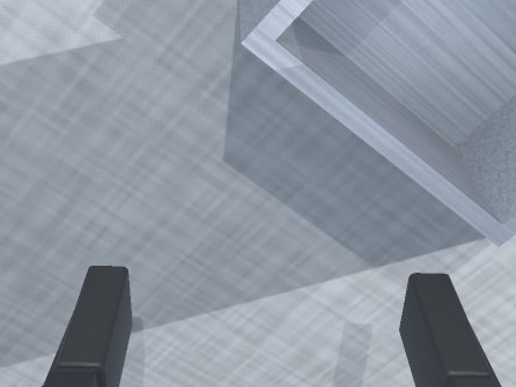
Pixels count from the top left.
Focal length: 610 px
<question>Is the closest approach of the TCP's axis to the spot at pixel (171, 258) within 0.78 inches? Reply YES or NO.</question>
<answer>NO</answer>
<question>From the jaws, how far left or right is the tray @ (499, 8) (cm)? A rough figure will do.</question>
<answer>7 centimetres right.</answer>
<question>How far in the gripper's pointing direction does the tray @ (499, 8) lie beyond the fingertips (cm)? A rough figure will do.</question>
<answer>4 centimetres more.</answer>
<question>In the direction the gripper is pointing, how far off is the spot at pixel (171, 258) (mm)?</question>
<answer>Around 48 millimetres to go.</answer>
